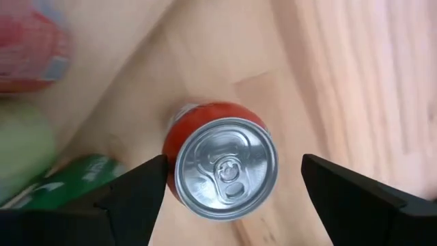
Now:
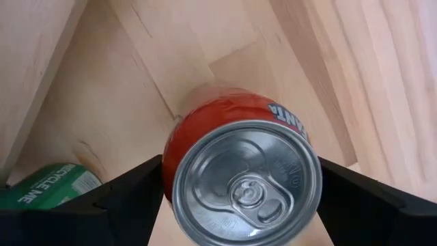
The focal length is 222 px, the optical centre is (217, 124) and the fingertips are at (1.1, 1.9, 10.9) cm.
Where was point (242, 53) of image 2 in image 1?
[258, 79]
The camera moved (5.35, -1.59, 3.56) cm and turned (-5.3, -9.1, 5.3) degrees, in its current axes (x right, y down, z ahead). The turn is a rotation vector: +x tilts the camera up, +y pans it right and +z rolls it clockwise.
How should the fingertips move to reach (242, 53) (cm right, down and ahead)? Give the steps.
In image 1: (258, 79)
Lens distortion: small
With the camera's turn undone = (258, 79) rotated by (5.3, 9.1, -5.3) degrees = (292, 49)
Parallax in x = 292 − 242 = 50 px
Pixels from centre = 292 − 217 = 75 px
Depth = (focal length × move right − pixels from centre × move ahead) / parallax = (222 × 5.35 − 75 × 3.56) / 50 = (1187.7 − 267) / 50 = 920.7 / 50 = 18.4 cm
Right of the camera = (x − centre x) × depth / focal length = (242 − 217) × 18.4 / 222 = 2.1 cm
Down from the camera = (y − centre y) × depth / focal length = (53 − 124) × 18.4 / 222 = -5.9 cm
Offset = (right, down, depth) − fingertips = (2.1, -5.9, 18.4) − (1.1, 1.9, 10.9) = (1.0, -7.8, 7.5) cm
Would the fingertips close on that exact spot? no
